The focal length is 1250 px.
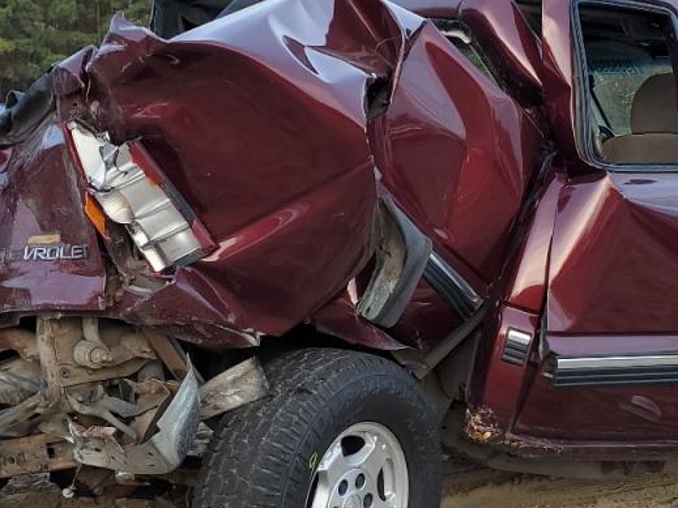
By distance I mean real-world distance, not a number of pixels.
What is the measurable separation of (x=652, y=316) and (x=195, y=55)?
1.81 m

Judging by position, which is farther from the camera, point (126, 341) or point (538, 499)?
point (538, 499)

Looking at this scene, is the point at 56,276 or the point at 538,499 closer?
the point at 56,276

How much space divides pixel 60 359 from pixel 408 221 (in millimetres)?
991

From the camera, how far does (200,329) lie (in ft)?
10.1

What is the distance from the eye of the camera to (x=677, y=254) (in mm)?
3972

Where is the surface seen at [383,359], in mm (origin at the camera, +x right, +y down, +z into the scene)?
(127, 301, 3542)

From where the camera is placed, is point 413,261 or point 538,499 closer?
point 413,261

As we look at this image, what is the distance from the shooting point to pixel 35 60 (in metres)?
29.8

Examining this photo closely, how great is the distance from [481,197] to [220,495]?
118 cm

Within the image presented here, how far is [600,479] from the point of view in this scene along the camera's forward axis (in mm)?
4904

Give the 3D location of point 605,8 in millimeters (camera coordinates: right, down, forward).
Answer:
(872, -799, 4114)

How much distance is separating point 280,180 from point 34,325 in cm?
80

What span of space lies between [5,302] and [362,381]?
0.94m

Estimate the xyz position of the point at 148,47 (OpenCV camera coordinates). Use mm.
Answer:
(-429, -464, 2891)

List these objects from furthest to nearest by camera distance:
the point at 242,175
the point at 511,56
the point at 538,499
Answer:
1. the point at 538,499
2. the point at 511,56
3. the point at 242,175

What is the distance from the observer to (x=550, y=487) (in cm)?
498

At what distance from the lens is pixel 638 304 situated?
3930 millimetres

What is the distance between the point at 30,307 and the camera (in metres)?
3.16

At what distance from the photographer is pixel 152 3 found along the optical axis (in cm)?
490

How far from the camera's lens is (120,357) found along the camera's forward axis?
129 inches

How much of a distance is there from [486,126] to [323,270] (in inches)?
30.1

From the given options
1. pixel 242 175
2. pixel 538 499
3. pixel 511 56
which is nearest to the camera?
pixel 242 175
